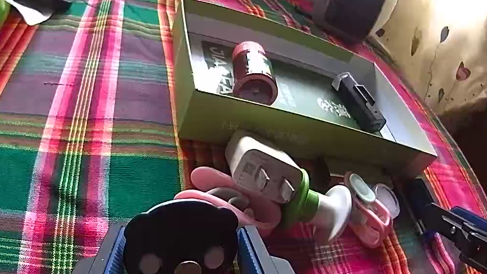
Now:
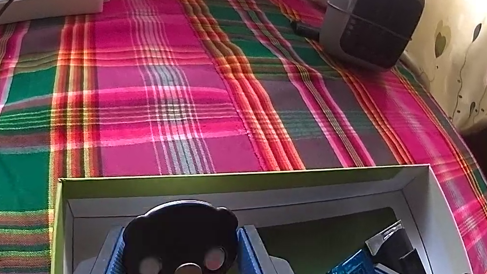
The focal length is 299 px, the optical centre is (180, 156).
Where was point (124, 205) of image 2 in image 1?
[205, 25]
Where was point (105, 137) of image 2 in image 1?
hidden
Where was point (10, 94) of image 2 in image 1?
out of view
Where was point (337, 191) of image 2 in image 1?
[312, 56]
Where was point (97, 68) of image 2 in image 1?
out of view
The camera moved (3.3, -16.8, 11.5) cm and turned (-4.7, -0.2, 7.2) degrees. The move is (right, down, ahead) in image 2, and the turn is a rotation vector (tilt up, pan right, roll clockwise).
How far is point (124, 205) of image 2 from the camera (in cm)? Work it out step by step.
Match in image 1: (205, 25)
Lens distortion: too large to triangulate
Depth by eye ≈ 13.5 cm
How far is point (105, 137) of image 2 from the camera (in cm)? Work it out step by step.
Match in image 1: hidden, so can't triangulate
Depth by eye ≈ 17.4 cm
